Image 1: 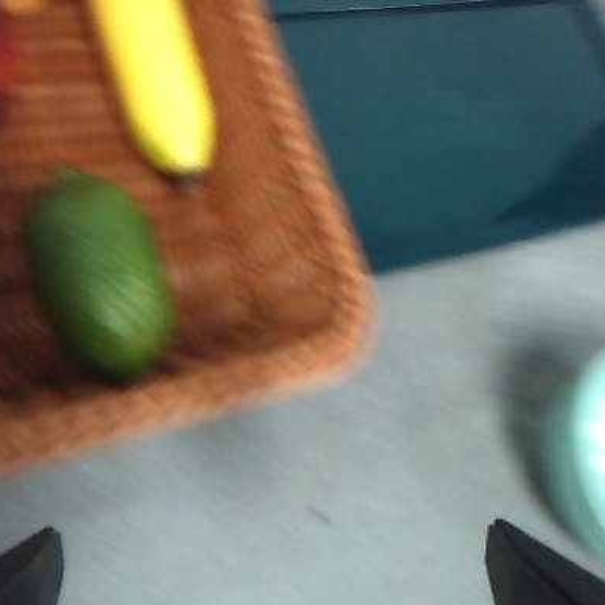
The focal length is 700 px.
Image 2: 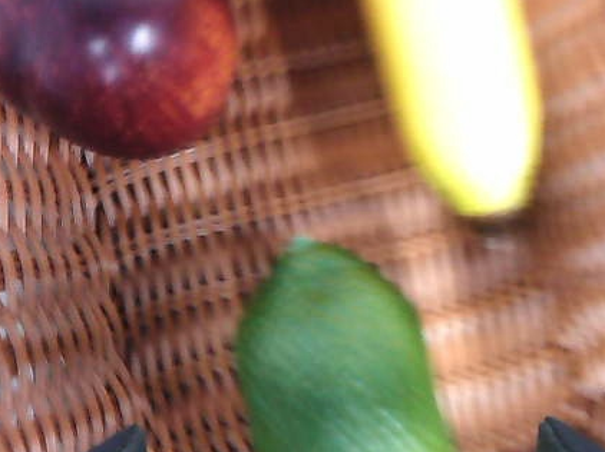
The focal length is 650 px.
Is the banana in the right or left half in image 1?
Left

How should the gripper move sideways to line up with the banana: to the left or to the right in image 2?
Right

